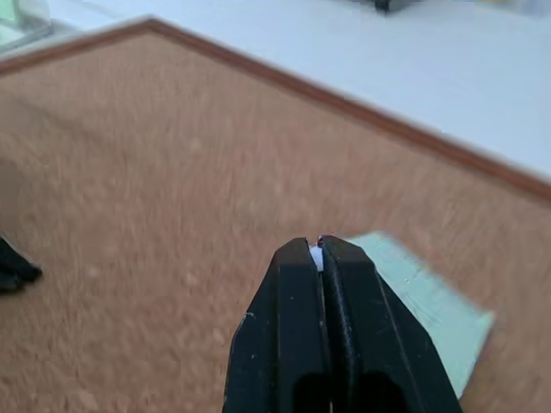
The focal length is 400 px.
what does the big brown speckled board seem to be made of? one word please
cork
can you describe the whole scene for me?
a black gripper is reaching over a brown speckled board with a darker brown edge. a pale green flat piece lies on the board just behind the fingertips, and another dark object pokes in from the left. beyond the board there's a blurry white surface.
Straight-line distance, the point at (93, 141) to the green note seen at (433, 311)? No need to be exact.
17 centimetres
Camera-to-point at (93, 141) range? No need to be exact.
20 centimetres
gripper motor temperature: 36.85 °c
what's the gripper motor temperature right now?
the gripper motor is at 36.85 °c.
Estimate the camera's range to the green note seen at (433, 311). No need to be exact.
13 centimetres
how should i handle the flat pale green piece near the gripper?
grip it gently by an edge so it doesn't bend or crease.
